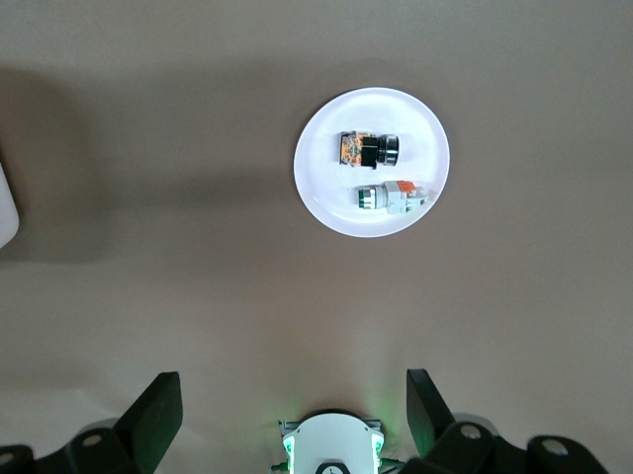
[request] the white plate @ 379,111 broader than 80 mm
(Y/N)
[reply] Y
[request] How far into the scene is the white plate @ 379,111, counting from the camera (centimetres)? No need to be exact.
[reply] About 43 cm
